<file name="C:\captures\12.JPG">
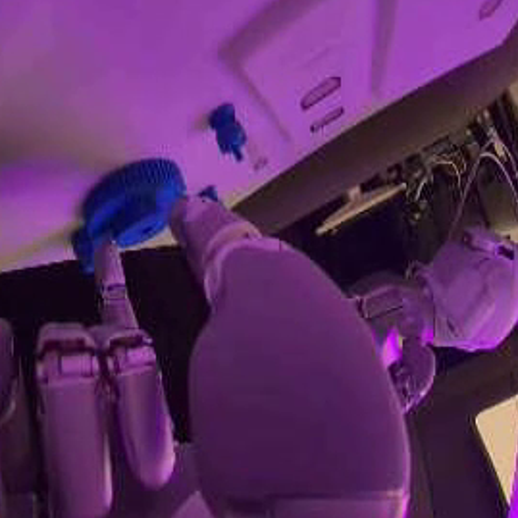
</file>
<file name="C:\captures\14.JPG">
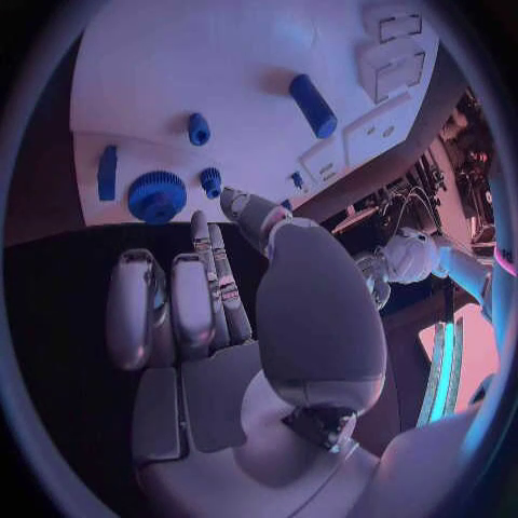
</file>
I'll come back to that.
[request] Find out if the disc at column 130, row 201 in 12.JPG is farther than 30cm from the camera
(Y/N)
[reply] N
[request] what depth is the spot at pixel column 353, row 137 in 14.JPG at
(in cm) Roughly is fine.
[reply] 14cm.
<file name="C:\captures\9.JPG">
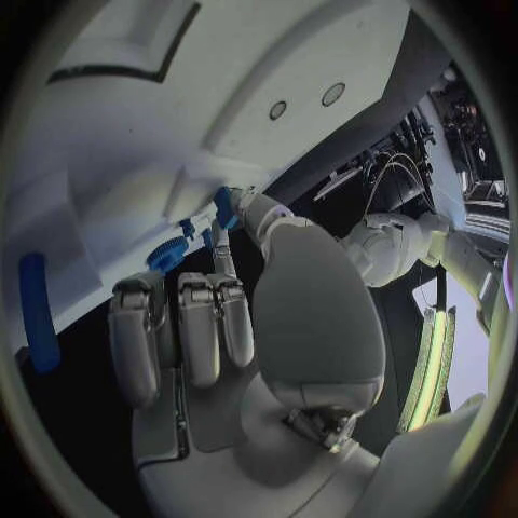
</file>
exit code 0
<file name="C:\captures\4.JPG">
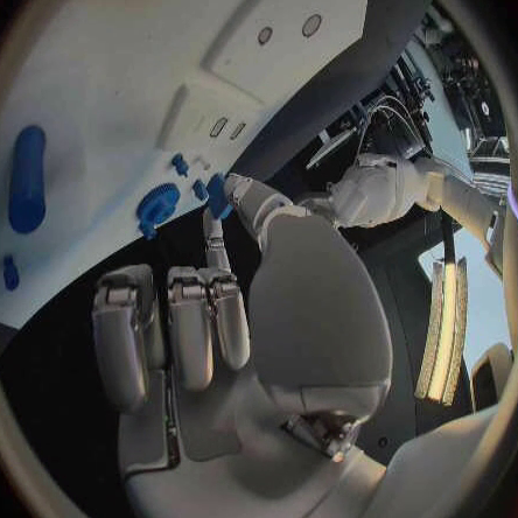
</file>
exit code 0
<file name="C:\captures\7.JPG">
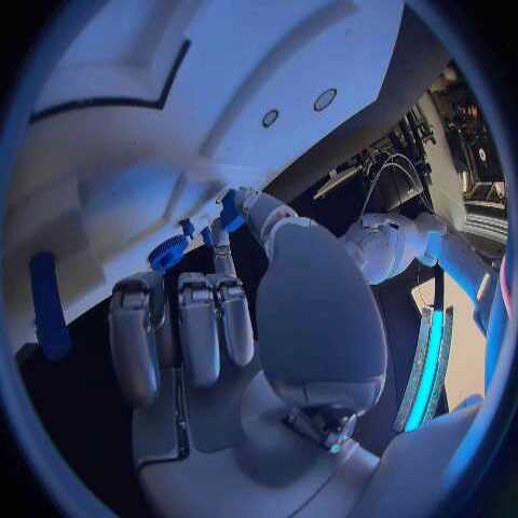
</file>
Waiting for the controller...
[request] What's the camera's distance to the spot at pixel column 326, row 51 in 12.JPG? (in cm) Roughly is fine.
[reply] About 10cm.
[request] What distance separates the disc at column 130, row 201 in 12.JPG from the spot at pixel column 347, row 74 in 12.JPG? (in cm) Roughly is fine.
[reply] Roughly 13cm in a straight line.
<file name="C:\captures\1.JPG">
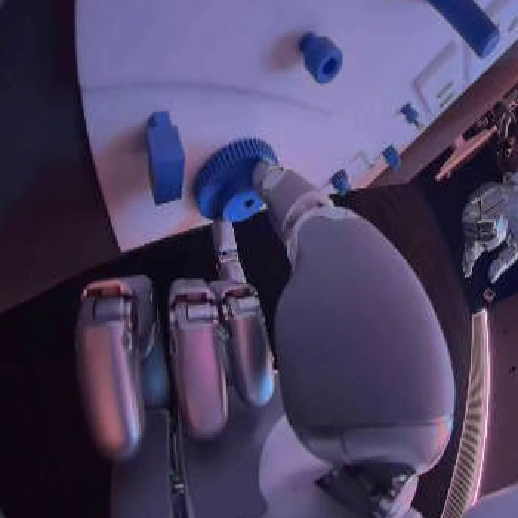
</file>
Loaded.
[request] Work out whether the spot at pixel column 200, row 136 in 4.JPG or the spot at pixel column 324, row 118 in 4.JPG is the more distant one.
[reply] Probably the spot at pixel column 324, row 118 in 4.JPG.
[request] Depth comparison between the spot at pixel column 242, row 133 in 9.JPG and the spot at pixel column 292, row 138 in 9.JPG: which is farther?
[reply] The farther one is the spot at pixel column 292, row 138 in 9.JPG.
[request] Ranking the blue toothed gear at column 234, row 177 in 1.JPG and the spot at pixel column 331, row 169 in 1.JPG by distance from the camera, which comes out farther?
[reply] That would be the spot at pixel column 331, row 169 in 1.JPG.
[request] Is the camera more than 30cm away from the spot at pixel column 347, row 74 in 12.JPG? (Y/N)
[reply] N
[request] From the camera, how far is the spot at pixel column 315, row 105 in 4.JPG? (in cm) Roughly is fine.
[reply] Looks like 25cm.
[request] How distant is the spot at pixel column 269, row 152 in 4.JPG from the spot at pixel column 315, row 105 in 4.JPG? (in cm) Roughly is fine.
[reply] That's roughly 14cm.
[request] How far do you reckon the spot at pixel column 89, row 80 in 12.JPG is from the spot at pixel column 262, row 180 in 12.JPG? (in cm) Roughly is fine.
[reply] approx 20cm
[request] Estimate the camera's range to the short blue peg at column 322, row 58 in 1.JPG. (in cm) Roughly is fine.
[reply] 6cm or so.
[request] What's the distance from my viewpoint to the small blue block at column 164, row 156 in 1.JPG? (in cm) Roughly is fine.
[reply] 7cm from the camera.
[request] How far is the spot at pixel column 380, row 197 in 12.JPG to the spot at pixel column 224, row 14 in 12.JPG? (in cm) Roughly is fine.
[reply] Around 151cm.
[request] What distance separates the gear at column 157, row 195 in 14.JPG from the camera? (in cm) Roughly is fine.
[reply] The depth is 11cm.
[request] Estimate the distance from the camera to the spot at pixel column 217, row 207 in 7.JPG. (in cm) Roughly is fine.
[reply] About 17cm.
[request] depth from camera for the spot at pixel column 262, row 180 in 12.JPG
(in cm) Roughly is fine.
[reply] Its depth is about 25cm.
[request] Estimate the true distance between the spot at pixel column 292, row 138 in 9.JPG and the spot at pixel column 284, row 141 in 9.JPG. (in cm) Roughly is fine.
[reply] Just about 1cm.
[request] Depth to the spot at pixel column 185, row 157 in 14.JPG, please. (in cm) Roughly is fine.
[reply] Its depth is about 10cm.
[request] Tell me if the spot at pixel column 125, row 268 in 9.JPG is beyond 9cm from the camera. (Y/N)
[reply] Y
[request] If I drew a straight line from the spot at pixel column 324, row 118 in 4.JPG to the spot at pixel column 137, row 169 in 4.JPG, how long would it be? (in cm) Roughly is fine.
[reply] It's about 48cm.
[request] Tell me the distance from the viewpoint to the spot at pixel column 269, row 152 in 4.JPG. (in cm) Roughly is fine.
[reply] Close to 35cm.
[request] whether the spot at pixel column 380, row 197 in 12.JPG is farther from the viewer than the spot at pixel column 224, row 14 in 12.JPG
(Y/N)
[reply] Y
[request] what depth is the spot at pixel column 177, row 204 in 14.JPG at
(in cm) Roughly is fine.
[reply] About 14cm from the camera.
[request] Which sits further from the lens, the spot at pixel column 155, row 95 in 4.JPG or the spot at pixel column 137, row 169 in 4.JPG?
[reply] The spot at pixel column 137, row 169 in 4.JPG is the farther one.
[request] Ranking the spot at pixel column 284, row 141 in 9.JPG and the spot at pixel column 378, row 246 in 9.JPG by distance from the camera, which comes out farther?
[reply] Farther: the spot at pixel column 378, row 246 in 9.JPG
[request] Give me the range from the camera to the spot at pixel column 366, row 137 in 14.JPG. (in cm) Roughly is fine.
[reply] The depth is 15cm.
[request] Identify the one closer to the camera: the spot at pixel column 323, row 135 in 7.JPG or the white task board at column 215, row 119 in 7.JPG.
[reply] That's the white task board at column 215, row 119 in 7.JPG.
